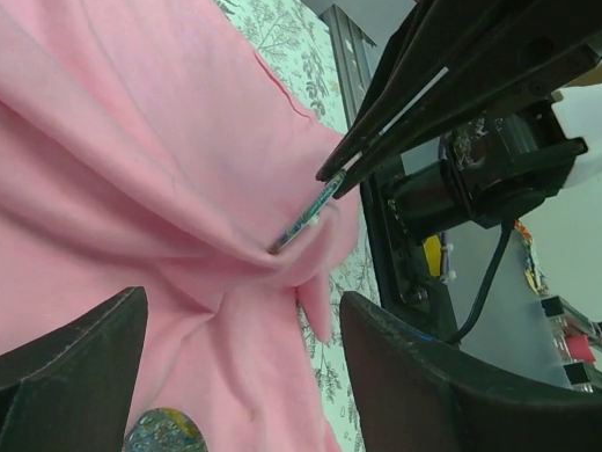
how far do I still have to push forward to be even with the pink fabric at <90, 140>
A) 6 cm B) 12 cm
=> A
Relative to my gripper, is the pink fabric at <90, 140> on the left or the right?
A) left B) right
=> A
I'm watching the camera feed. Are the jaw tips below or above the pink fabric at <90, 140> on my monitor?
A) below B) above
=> A
